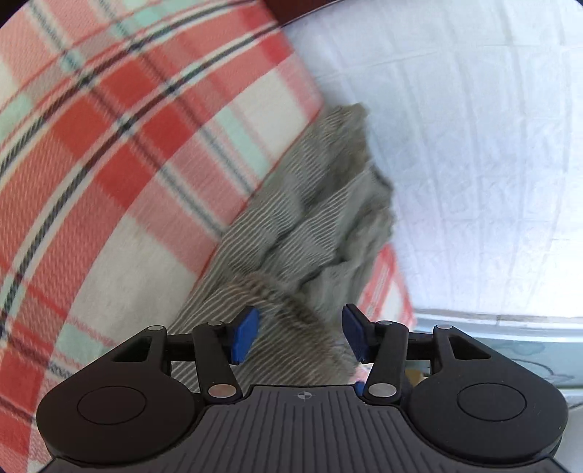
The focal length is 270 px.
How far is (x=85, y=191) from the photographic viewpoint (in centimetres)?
13.0

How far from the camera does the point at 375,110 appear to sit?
1.079 feet

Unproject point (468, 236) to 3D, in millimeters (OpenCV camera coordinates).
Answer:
(313, -18, 438)

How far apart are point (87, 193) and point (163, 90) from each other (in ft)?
0.319

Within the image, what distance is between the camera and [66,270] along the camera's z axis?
0.124 metres

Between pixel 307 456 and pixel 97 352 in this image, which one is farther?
pixel 97 352

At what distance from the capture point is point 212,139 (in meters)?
0.208

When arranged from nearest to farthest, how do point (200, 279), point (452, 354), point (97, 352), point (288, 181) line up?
point (452, 354) < point (97, 352) < point (200, 279) < point (288, 181)

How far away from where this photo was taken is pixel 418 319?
30.57 inches

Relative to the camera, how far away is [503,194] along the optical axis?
1.081ft

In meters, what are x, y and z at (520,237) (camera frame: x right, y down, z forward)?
(0.398, -0.016, 0.370)

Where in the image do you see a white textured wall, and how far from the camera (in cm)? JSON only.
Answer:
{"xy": [474, 145], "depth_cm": 29.8}

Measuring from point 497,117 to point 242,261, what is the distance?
346 millimetres

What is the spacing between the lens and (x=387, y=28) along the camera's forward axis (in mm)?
222

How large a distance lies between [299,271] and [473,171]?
0.294 m

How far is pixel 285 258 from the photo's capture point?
268mm

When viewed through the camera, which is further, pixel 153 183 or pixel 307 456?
pixel 153 183

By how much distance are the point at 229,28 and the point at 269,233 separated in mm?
219
